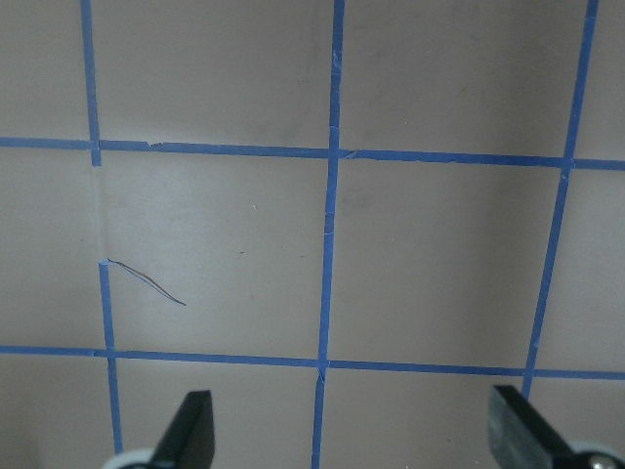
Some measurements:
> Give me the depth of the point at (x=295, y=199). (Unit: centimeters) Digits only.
47.8
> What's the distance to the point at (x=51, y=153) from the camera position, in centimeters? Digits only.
47.1
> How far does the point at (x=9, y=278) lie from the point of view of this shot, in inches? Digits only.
20.0
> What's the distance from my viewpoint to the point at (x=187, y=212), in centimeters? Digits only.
48.4
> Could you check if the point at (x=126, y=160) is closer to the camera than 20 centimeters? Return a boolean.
False
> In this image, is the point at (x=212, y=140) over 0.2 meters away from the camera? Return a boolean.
True
